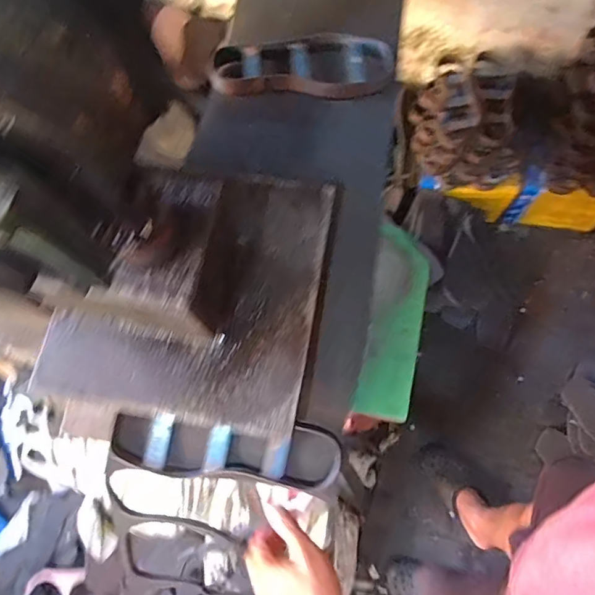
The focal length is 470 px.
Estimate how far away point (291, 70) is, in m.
0.710
